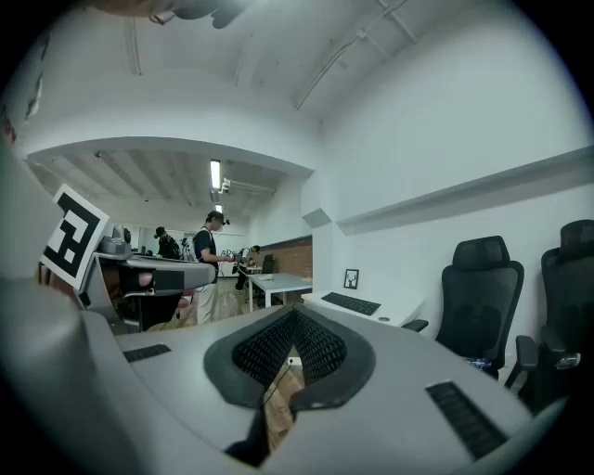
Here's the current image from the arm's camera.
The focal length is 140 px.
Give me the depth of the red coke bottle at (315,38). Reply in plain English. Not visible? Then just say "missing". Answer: missing
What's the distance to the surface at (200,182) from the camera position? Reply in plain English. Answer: From the lens, the surface at (200,182) is about 360.0 cm away.
